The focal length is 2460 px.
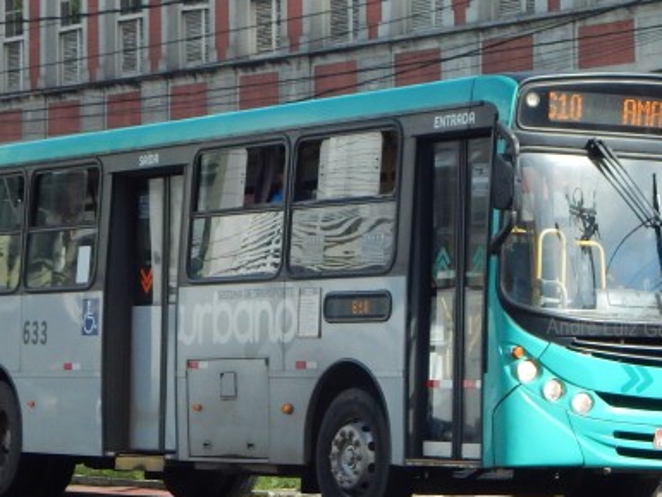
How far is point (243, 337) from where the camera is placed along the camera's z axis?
20.6 m

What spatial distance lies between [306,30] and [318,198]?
17.8 metres

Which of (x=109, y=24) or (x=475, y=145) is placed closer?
(x=475, y=145)

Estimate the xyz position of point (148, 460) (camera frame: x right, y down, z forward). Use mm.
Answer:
(-1617, 1876, 21794)

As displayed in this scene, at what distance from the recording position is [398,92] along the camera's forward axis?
753 inches

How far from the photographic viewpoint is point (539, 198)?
17.8 metres

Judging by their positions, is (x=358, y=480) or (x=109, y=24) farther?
(x=109, y=24)

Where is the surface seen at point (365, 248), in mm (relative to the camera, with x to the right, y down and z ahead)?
(268, 0, 19160)

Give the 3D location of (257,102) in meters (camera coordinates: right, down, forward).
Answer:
(-1.14, -2.25, 37.95)

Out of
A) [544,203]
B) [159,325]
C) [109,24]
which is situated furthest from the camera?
[109,24]

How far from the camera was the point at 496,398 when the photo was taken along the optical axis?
17.9 metres

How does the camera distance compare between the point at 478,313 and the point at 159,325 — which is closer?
the point at 478,313

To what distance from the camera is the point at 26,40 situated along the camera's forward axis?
44.0 metres

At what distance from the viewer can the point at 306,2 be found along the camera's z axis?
37318 millimetres

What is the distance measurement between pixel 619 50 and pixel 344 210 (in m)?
12.4

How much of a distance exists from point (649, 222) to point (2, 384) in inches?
326

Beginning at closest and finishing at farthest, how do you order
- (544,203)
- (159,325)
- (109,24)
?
(544,203), (159,325), (109,24)

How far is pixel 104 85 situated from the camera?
41416 mm

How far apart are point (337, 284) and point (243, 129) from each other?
1.94m

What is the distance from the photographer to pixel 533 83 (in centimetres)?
1804

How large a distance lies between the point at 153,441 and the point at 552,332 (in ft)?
17.2

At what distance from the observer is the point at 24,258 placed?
23571mm

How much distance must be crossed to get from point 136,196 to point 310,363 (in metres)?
3.29
